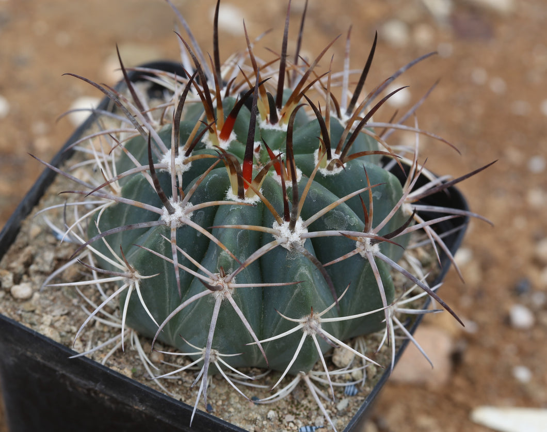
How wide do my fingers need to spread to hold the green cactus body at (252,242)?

about 2.7 in

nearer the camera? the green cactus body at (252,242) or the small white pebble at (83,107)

the green cactus body

